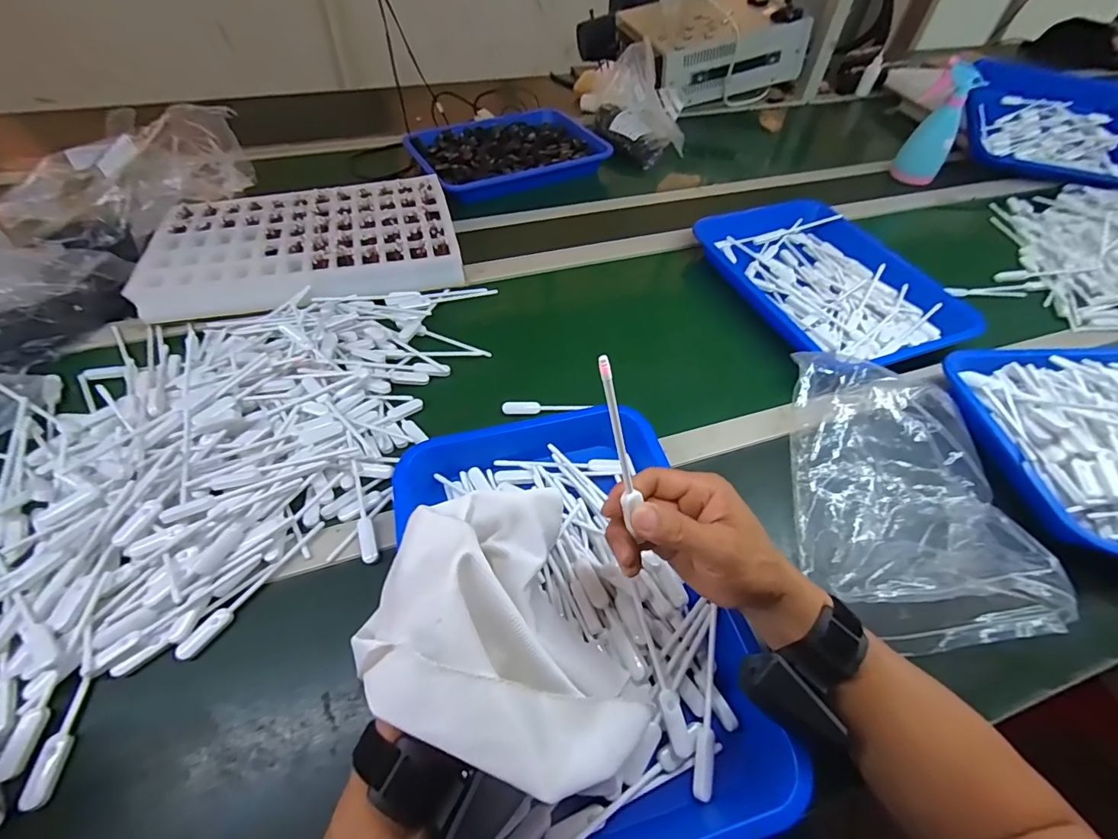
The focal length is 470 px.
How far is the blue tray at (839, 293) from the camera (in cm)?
70.6
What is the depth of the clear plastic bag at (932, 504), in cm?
47.6
